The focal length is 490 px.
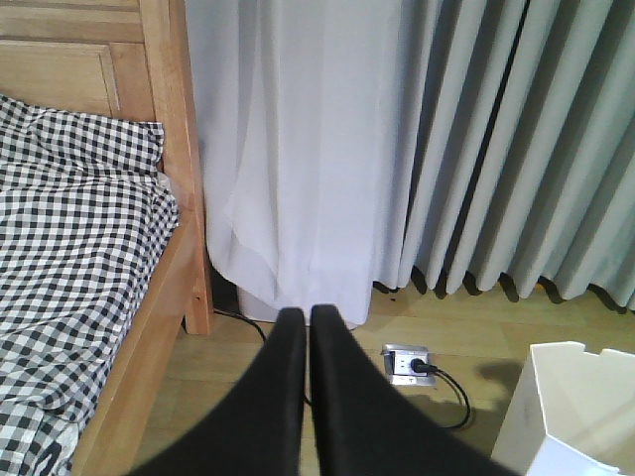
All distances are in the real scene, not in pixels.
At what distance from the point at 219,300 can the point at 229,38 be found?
708mm

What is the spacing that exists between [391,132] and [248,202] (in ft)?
1.187

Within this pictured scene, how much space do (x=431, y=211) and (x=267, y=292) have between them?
0.502m

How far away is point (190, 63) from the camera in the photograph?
3.271 feet

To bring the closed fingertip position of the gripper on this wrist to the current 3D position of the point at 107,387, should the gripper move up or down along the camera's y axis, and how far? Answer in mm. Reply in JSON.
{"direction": "down", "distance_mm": 208}

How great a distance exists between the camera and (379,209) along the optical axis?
1165 mm

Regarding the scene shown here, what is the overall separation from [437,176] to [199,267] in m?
0.626

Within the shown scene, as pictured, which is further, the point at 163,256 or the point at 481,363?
the point at 481,363

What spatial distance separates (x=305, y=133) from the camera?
3.435 feet

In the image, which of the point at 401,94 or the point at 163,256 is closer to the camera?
the point at 163,256

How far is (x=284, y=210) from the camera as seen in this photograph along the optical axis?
3.625 feet

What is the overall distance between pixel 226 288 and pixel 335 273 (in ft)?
1.098

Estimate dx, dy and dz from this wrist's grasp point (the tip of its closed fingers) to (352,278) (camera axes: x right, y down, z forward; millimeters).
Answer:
(116, 124, 1116)

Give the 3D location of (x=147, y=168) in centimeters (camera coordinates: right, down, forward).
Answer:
(-31.4, -9.7, 97.1)

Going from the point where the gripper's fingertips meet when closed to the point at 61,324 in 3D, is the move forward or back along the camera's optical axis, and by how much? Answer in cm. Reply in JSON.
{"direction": "forward", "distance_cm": 51.6}

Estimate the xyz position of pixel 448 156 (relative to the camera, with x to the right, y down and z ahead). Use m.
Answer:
(0.360, -0.155, 1.246)

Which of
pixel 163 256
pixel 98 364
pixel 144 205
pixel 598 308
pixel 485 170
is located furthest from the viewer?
pixel 598 308

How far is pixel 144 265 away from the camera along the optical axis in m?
0.814

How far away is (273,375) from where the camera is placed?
0.085 m

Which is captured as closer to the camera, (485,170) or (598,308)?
(485,170)

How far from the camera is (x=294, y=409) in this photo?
0.076 m

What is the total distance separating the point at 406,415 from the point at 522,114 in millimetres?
1267

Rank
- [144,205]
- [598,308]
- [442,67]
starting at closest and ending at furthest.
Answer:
[144,205], [442,67], [598,308]

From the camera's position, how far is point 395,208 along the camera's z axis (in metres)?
1.300

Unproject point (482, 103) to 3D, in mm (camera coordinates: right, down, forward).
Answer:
(401, -260, 1125)

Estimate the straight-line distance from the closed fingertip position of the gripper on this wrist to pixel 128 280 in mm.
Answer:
681

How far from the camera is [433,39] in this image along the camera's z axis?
104.8cm
